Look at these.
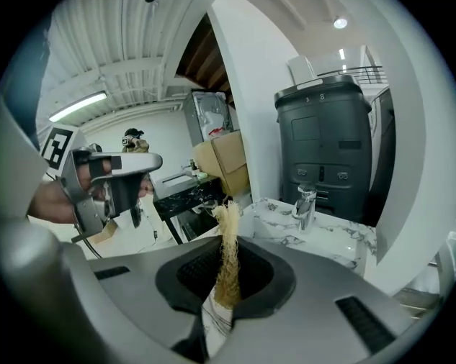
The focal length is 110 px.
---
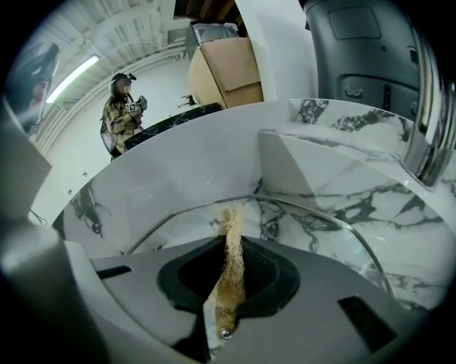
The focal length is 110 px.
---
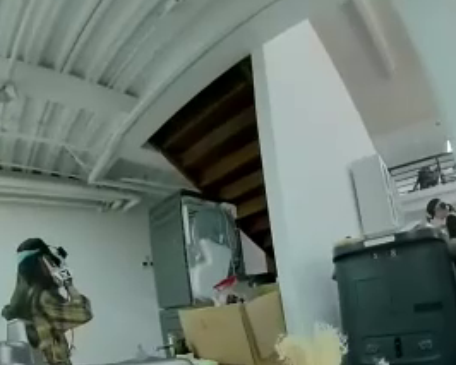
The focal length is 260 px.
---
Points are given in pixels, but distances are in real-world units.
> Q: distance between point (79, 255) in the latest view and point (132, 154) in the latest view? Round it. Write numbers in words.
one hundred forty-six centimetres
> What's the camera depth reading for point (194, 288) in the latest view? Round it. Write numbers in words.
one hundred seventy-three centimetres
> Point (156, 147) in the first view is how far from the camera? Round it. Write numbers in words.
two hundred sixty-five centimetres
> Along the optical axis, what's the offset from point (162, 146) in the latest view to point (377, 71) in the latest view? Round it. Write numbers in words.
one hundred thirty centimetres
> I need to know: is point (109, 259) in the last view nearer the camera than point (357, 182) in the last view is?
no
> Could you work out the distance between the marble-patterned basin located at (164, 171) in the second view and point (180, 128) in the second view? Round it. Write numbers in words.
six centimetres
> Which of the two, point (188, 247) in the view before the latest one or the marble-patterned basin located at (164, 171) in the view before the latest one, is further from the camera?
the marble-patterned basin located at (164, 171) in the view before the latest one
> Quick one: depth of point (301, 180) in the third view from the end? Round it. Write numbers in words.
fifty-nine centimetres
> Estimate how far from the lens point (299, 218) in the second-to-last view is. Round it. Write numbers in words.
fifteen centimetres
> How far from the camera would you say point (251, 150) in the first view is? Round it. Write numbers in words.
seventy-five centimetres
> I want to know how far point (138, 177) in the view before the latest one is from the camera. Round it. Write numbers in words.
eleven centimetres
